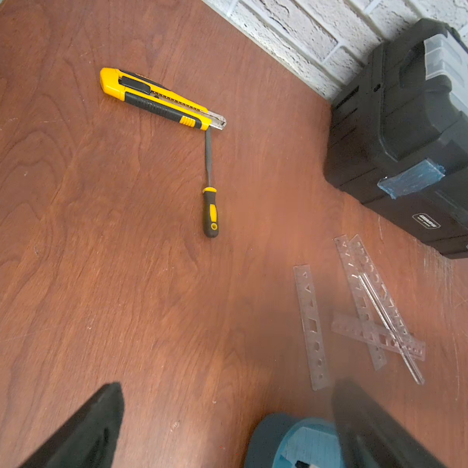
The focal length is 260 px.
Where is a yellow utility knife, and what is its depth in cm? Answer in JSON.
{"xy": [125, 85], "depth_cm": 31.0}
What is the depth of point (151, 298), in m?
0.289
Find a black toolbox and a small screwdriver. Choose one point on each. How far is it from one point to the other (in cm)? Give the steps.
Black toolbox: at (437, 153), depth: about 35.6 cm
Small screwdriver: at (211, 210), depth: about 32.9 cm
Gap in the image plane: about 31.5 cm
Depth gap = 35.6 - 32.9 = 2.7 cm
Straight-line distance = sqrt(gap in the image plane^2 + depth gap^2) = sqrt(31.5^2 + 2.7^2) = 31.6 cm
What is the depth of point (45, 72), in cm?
29.0
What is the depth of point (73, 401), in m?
0.240
